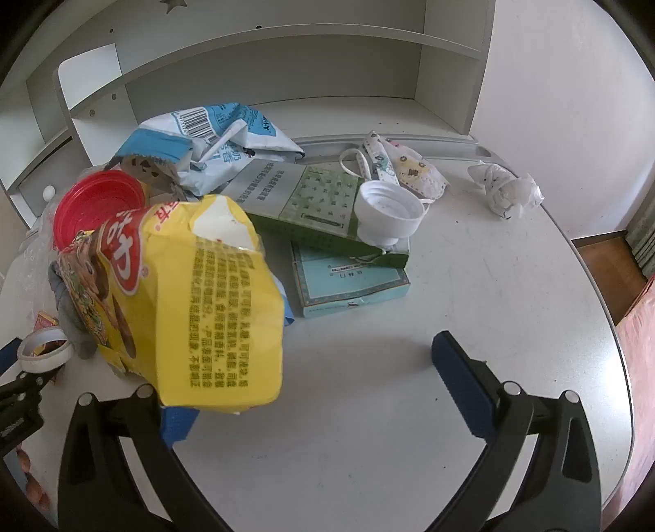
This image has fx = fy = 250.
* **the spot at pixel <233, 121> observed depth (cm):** 13.8
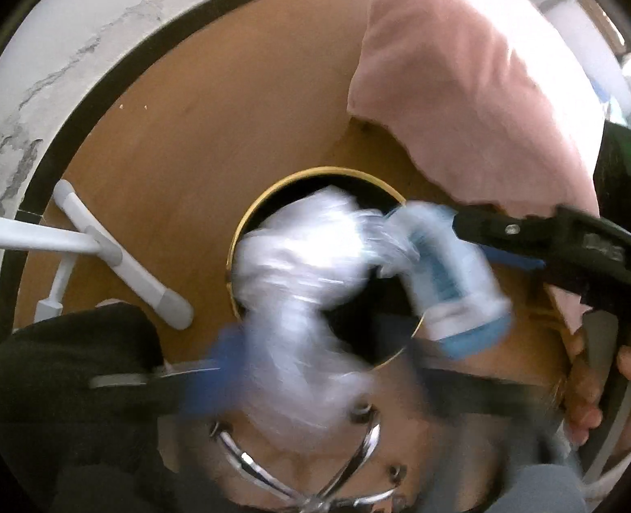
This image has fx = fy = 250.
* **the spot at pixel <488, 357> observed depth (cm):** 56.6
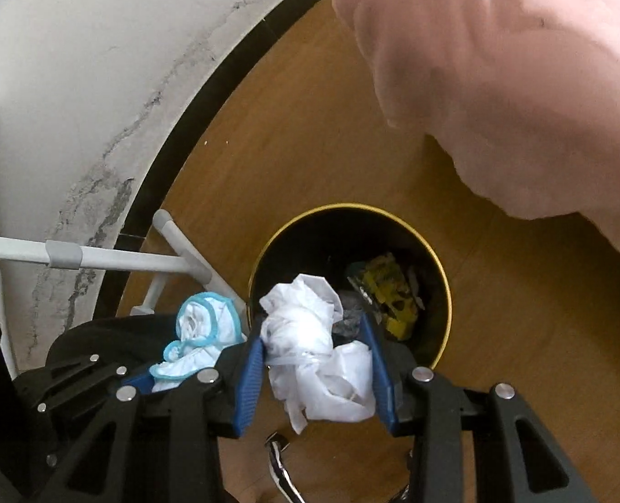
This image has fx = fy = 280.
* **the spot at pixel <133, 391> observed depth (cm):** 6.5
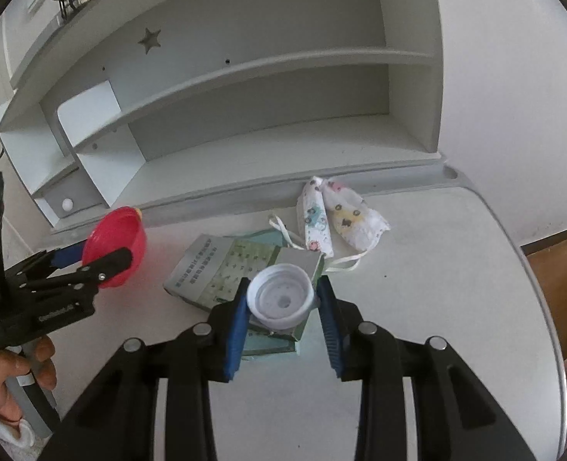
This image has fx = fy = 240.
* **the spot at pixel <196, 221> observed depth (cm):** 21.6
